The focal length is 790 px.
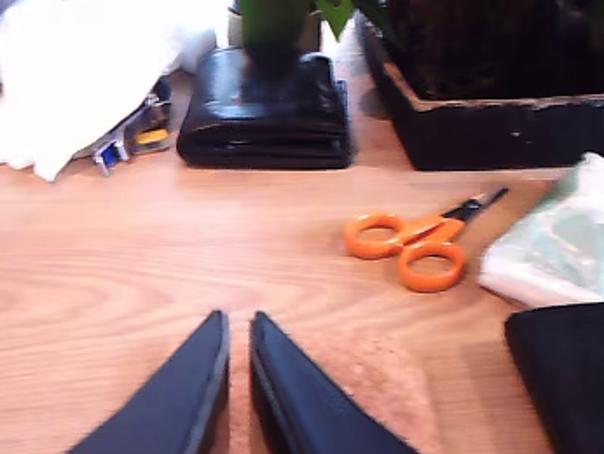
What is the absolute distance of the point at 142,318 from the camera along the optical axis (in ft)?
1.091

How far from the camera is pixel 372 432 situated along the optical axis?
0.306 feet

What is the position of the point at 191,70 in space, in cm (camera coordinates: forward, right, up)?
(51.8, -7.3, 10.4)

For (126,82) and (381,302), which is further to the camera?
(126,82)

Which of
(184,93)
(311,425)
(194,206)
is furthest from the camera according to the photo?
(184,93)

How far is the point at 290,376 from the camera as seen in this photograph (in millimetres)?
106

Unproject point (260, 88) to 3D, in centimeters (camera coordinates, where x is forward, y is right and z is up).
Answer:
(45.5, -2.3, 8.0)

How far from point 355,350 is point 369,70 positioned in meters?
0.259

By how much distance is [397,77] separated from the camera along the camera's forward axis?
427 millimetres

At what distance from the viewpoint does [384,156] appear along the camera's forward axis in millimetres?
443

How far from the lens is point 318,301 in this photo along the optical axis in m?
0.343

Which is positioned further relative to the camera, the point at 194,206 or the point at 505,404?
the point at 194,206

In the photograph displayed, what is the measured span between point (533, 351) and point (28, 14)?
337 millimetres

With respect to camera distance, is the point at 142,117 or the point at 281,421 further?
the point at 142,117

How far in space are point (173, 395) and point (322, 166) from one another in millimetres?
335

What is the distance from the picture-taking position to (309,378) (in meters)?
0.106

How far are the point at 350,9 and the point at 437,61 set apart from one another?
0.201 ft

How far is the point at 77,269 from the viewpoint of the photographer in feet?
1.172

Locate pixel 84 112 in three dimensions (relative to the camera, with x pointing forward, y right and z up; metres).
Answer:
(0.427, -0.120, 0.063)

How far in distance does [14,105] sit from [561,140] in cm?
29.9

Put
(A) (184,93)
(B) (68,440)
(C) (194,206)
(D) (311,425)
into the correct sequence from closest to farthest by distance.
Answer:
(D) (311,425) < (B) (68,440) < (C) (194,206) < (A) (184,93)

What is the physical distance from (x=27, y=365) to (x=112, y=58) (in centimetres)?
19.7

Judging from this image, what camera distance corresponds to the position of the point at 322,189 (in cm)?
41.5
